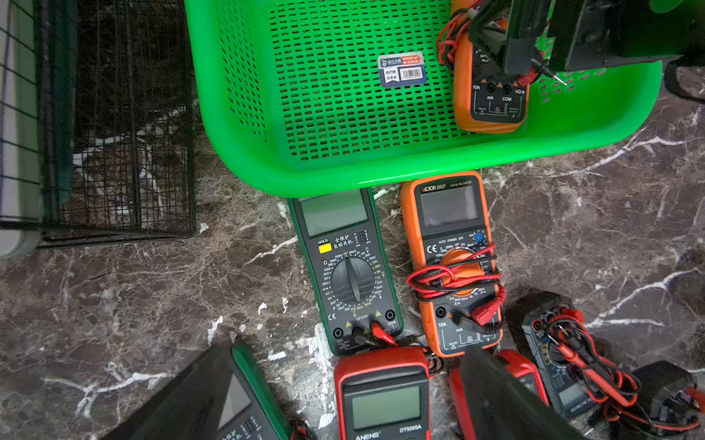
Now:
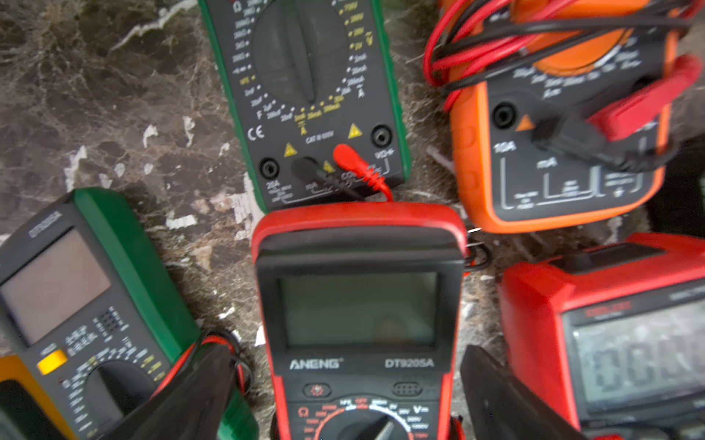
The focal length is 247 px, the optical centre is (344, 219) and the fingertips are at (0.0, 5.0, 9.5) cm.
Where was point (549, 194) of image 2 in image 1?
[462, 342]
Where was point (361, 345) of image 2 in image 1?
[388, 423]
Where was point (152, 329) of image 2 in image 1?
[275, 428]
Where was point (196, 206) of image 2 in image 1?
[286, 346]
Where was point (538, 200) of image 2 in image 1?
[458, 345]
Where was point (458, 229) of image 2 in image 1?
[424, 364]
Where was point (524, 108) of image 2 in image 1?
[448, 309]
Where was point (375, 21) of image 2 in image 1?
[385, 266]
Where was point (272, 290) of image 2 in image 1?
[351, 403]
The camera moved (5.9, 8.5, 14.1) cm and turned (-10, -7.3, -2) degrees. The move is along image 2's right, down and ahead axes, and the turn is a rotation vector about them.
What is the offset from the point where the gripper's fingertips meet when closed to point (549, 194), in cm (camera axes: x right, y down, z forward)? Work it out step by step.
Same point in image 1: (462, 342)
Lens distortion: small, but non-square pixels can throw off triangulation
Depth by eye ≈ 10.1 cm
Right of the camera = (x − centre x) × depth ÷ focal length = (549 − 344) × 10.1 ÷ 247 = 8.4 cm
Down from the camera = (y − centre y) × depth ÷ focal length = (194 − 219) × 10.1 ÷ 247 = -1.0 cm
From the fingertips = (right, down, depth) − fingertips = (8.4, -1.0, 10.1) − (0.0, 5.0, 9.5) = (8.4, -6.0, 0.6) cm
Is that point where the fingertips would close? no
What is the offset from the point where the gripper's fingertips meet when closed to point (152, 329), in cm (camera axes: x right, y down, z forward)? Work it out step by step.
Same point in image 1: (275, 428)
Lens distortion: small
Corrected for the turn = (275, 428) rotated by (10, 7.3, 2) degrees = (308, 357)
Shift in x = 308 − 152 = 156 px
Pixels from centre = 308 − 344 = -36 px
Depth = (focal length × move right − pixels from centre × move ahead) ÷ shift = (247 × 5.9 − (-36) × 14.1) ÷ 156 = (1457.3 − (-507.6)) ÷ 156 = 1964.9 ÷ 156 = 12.6 cm
Right of the camera ≈ -9.8 cm
Down from the camera ≈ 5.3 cm
From the fingertips = (right, down, depth) − fingertips = (-9.8, 5.3, 12.6) − (0.0, 5.0, 9.5) = (-9.8, 0.3, 3.1) cm
Is that point where the fingertips would close? no
